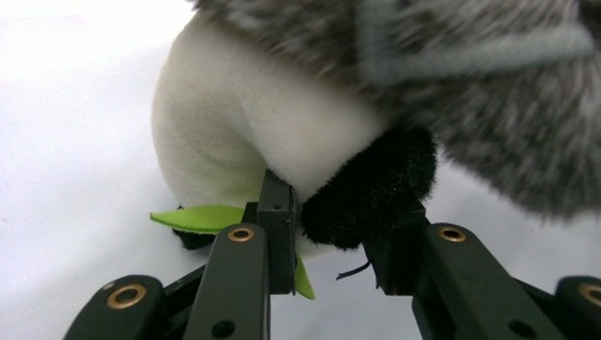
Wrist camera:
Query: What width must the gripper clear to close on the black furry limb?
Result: Around 0.7 inches.
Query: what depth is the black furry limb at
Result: Around 3.0 inches.
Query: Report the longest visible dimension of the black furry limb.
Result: Around 1.6 inches.
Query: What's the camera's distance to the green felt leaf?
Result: Around 4.3 inches.
